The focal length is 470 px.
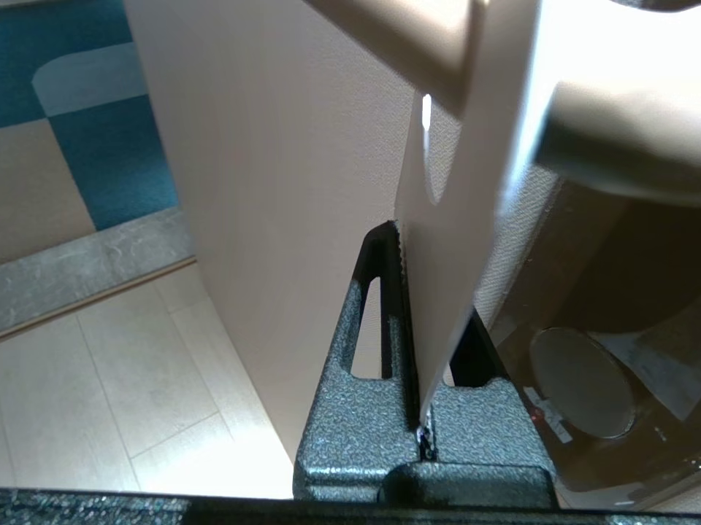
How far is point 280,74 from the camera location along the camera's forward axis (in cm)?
29.9

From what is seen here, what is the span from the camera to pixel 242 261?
0.628m

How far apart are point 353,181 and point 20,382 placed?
1173mm

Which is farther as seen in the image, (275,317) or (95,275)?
(95,275)

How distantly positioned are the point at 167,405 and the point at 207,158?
27.52 inches

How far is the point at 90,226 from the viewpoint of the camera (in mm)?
1412

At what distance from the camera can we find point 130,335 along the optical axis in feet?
3.876

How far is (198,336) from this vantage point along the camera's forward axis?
1.184m

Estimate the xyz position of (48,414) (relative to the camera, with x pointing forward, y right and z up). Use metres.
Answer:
(1.044, -0.671, -0.338)

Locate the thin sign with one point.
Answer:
(462, 218)

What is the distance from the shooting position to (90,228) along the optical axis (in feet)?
4.618

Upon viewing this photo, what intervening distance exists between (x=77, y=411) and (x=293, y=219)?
959 mm

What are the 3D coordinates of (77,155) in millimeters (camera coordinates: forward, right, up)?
(1646, -954, 374)

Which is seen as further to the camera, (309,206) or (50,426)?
(50,426)

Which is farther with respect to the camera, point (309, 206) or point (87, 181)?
point (87, 181)

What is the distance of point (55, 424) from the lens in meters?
1.031

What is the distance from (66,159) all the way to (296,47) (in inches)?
66.27

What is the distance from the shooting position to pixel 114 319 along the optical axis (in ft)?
3.963
